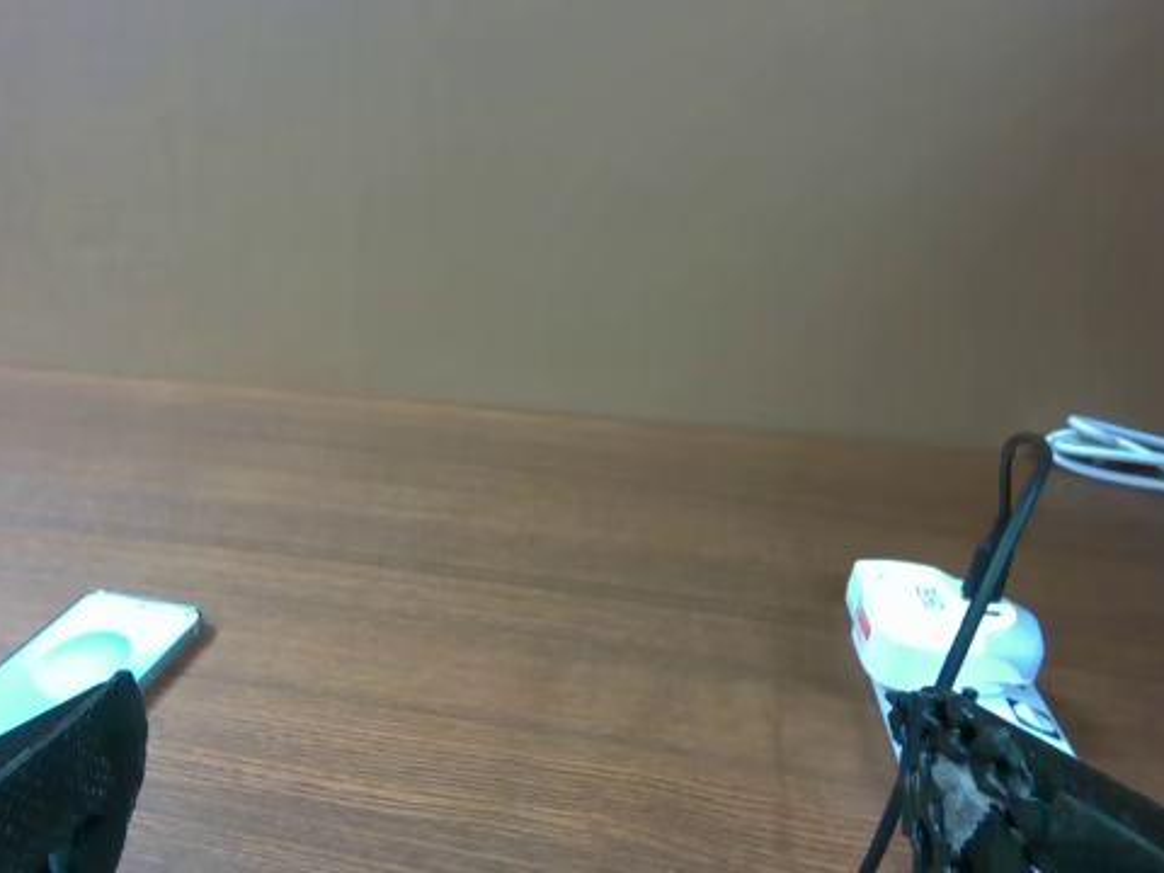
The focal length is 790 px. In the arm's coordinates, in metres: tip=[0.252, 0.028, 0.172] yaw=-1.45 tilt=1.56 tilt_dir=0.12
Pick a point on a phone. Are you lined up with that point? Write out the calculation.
Phone: pixel (122, 631)
Spot straight below the gripper: below the picture
Offset right in the picture ≈ -0.185 m
Offset up in the picture ≈ 0.224 m
Picture right, in the arm's axes = (cos(yaw), sin(yaw)) = (cos(-1.45), sin(-1.45)) = (0.121, -0.993)
Picture up, in the arm's axes = (-sin(yaw), cos(yaw)) = (0.993, 0.121)
Move = offset right × picture right + offset up × picture up = -0.185 × (0.121, -0.993) + 0.224 × (0.993, 0.121) = (0.200, 0.211) m
Goal = tip + move = (0.252, 0.028) + (0.200, 0.211) = (0.452, 0.239) m
Distance to move = √(0.200² + 0.211²) = 0.291 m
Lined up (within 0.02 m)? 0.291 ≥ 0.02, so no
